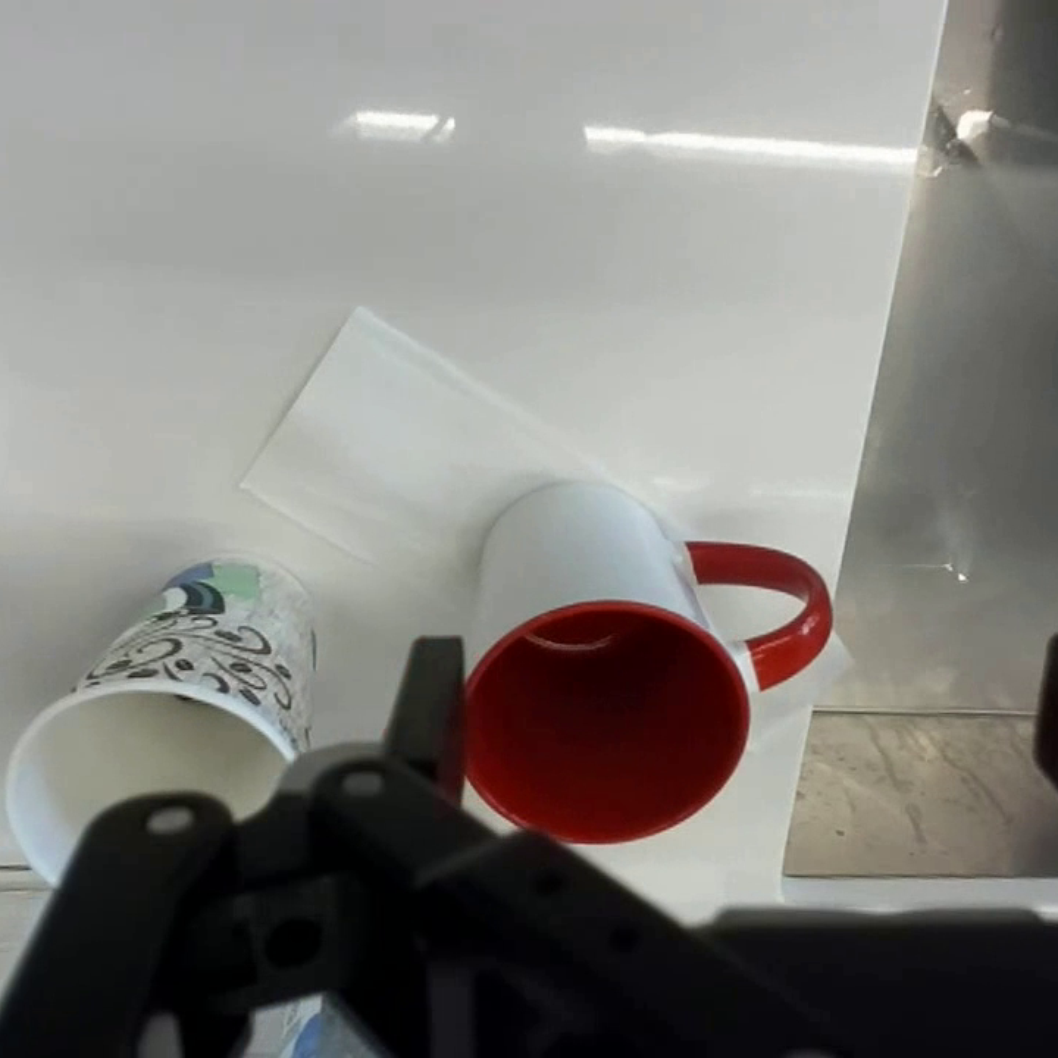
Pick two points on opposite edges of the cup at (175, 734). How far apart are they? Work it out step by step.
True size ≈ 12.5 cm
Endpoints: (41, 873), (309, 597)
Size in the image = sqrt((309 - 41)^2 + (873 - 597)^2) = 385 px
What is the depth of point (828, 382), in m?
0.39
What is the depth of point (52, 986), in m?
0.09
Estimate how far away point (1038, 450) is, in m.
1.13
